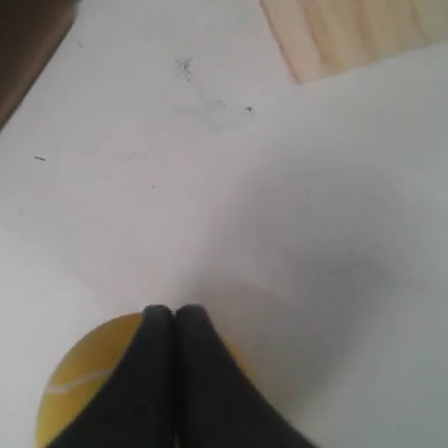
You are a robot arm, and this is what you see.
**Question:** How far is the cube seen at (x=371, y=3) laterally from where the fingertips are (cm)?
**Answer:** 5.8 right

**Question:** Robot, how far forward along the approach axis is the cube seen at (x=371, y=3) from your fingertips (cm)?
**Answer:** 7.2

